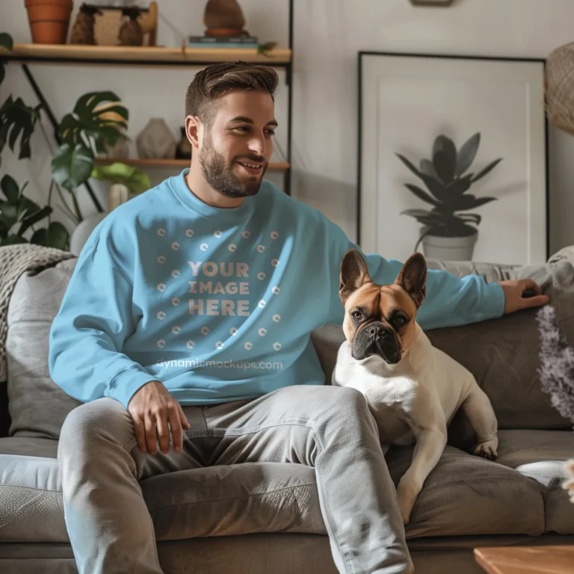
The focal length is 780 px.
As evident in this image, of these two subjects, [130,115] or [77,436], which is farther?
[130,115]

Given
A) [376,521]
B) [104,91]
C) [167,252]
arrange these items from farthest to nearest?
1. [104,91]
2. [167,252]
3. [376,521]

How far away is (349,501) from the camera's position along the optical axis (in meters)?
1.43

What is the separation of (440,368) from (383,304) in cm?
28

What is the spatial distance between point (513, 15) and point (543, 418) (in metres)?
2.39

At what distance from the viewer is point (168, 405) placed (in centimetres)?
155

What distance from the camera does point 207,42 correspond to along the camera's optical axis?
3.54m

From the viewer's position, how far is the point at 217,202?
2014 millimetres

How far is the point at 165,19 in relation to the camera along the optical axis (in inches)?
147

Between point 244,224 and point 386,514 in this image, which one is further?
point 244,224

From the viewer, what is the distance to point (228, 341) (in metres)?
1.88

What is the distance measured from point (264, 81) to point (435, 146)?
76.3 inches

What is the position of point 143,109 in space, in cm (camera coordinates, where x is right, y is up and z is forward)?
(-69, 85, 373)

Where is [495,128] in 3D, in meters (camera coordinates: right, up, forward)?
(1.02, 0.77, 3.81)

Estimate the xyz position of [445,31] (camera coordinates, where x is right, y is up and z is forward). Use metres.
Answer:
(0.77, 1.25, 3.82)

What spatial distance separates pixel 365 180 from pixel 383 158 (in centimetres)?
14

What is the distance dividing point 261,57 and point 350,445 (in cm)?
253

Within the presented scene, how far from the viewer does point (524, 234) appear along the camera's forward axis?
12.5 feet

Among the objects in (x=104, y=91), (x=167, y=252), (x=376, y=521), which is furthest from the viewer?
(x=104, y=91)

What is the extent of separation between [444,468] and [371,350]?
1.01 ft

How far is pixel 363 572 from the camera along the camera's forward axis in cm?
135

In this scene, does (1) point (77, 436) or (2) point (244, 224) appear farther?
(2) point (244, 224)

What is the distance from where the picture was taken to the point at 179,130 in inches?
147
